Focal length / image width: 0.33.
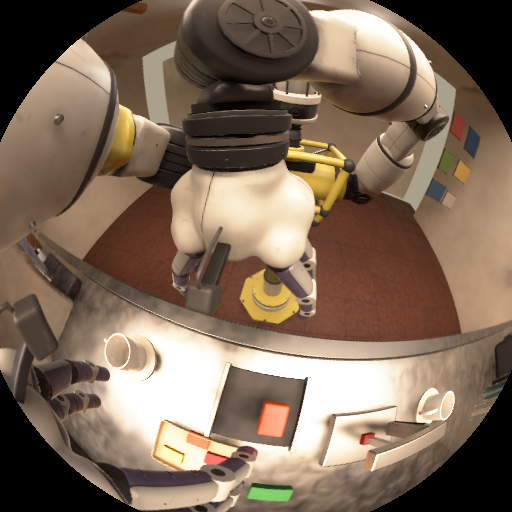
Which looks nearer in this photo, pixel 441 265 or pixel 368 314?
pixel 368 314

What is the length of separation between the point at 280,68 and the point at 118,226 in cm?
356.0

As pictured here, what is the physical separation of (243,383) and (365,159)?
0.741m

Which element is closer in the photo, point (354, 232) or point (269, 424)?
point (269, 424)

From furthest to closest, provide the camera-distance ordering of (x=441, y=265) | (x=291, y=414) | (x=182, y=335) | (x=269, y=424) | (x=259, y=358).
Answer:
(x=441, y=265) > (x=182, y=335) > (x=259, y=358) > (x=291, y=414) > (x=269, y=424)

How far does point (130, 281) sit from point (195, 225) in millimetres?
2179

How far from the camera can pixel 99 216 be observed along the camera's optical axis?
2.155 metres

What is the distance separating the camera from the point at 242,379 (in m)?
0.270

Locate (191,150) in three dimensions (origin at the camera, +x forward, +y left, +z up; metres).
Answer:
(0.094, 0.044, 0.072)

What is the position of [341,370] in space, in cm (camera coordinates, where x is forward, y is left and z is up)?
(29.8, -20.1, -26.9)

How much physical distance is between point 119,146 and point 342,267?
2.104 m

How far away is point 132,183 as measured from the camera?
9.107ft

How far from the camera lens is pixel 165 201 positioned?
2844 mm

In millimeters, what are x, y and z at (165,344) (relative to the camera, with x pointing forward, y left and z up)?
(339, 225, -220)

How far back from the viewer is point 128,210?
2757mm

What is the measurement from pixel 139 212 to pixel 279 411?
139.81 inches

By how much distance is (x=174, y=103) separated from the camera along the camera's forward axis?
2779 mm

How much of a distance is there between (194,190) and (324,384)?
430 mm

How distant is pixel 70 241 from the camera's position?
62.66 inches

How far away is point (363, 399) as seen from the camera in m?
0.237

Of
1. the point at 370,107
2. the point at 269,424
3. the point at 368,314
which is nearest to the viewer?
the point at 370,107

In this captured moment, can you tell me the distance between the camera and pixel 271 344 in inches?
12.83
